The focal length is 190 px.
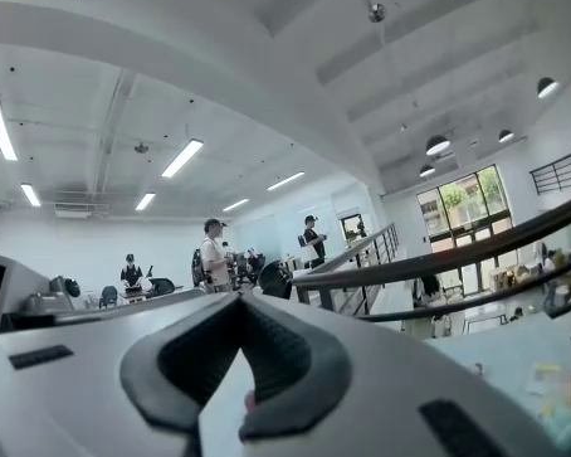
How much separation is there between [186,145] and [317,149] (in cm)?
179.0

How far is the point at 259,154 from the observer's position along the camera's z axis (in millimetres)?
4777

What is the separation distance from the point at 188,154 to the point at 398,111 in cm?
492.0

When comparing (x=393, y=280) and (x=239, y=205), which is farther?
(x=239, y=205)

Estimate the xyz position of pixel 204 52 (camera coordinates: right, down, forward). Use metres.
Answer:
(-0.385, -0.924, 0.685)

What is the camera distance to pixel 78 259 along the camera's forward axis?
3107 mm

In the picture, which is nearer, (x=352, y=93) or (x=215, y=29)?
(x=215, y=29)

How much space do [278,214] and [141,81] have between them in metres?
4.835

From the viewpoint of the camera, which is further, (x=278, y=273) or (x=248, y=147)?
(x=248, y=147)

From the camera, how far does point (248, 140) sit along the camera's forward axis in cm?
400.4

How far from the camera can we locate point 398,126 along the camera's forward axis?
465.6 centimetres

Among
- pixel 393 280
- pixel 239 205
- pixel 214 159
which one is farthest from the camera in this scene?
pixel 239 205

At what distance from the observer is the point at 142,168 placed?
348.1cm

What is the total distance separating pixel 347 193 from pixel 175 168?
179.15 inches

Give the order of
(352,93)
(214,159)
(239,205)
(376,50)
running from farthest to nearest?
(239,205) → (214,159) → (352,93) → (376,50)

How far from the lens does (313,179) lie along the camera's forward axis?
224.30 inches

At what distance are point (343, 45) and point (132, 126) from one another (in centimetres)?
373.5

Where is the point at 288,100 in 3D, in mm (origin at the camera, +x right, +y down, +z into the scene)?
(64, -1063, 1391)

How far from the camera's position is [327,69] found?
2.624 m

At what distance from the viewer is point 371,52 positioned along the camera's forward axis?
2.291m

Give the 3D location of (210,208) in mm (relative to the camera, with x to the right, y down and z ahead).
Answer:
(-2405, -626, 5785)

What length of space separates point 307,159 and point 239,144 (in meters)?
2.333

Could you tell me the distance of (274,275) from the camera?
1357 mm
